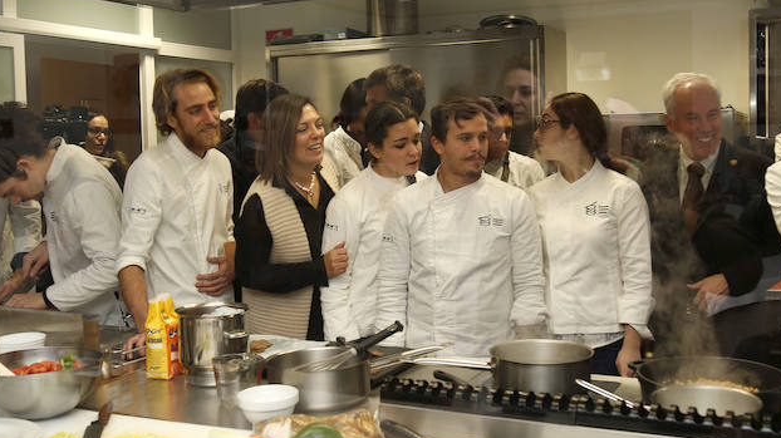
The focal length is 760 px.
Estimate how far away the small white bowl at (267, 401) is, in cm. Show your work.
Opposite edges: (238, 408), (298, 391)
True span ~ 11.7 cm
Span in pixels = sqrt((298 - 238)**2 + (408 - 391)**2) = 62 px
Distance = focal length * true span / span in pixels = 760 * 11.7 / 62 = 143.4 cm
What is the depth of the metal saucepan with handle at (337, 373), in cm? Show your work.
Opposite edges: (263, 371), (431, 352)
True span ~ 31.9 cm
Span in pixels = sqrt((431 - 263)**2 + (371 - 352)**2) = 169 px
Distance = focal length * true span / span in pixels = 760 * 31.9 / 169 = 143.5 cm
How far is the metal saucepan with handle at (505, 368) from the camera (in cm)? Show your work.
Opposite edges: (436, 360), (591, 372)
True span ~ 30.3 cm
Span in pixels = sqrt((591 - 436)**2 + (372 - 360)**2) = 155 px
Distance = focal length * true span / span in pixels = 760 * 30.3 / 155 = 148.6 cm
